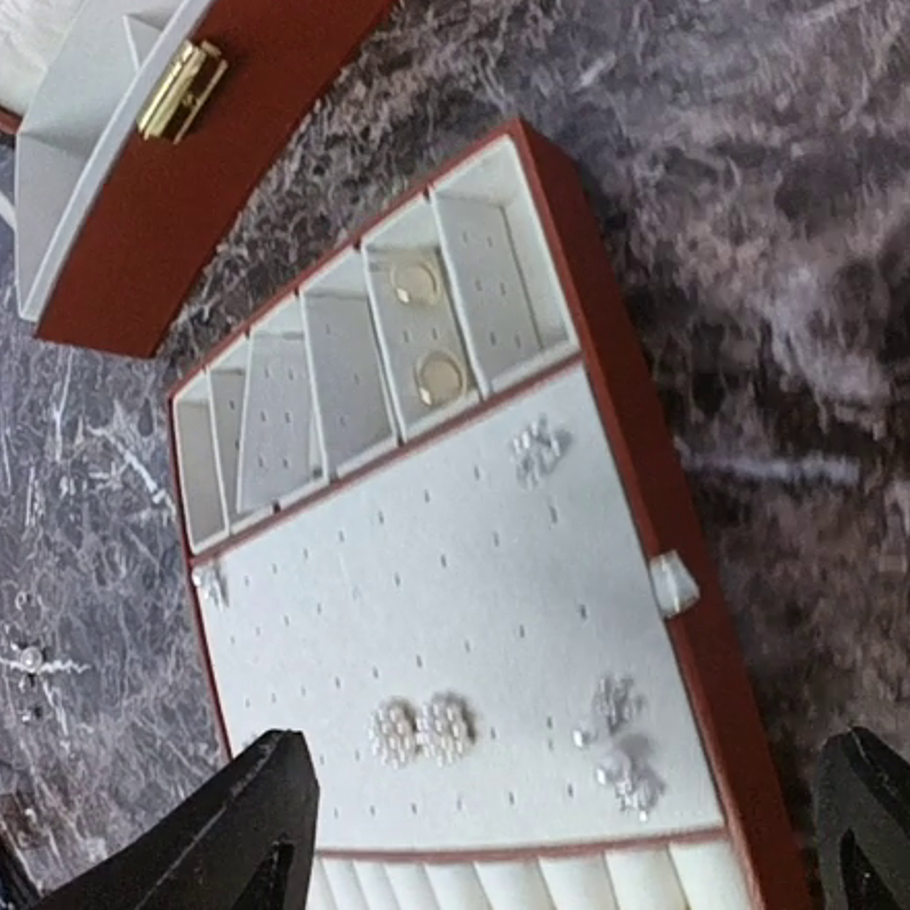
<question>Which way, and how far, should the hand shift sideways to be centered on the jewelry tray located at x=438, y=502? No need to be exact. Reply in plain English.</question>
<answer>1 inch to the left, approximately.</answer>
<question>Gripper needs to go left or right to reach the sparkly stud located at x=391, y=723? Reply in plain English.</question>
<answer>For the sparkly stud located at x=391, y=723, it's left.</answer>
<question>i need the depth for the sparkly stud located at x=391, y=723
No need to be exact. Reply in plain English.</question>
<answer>It's roughly 6 inches from the lens.</answer>
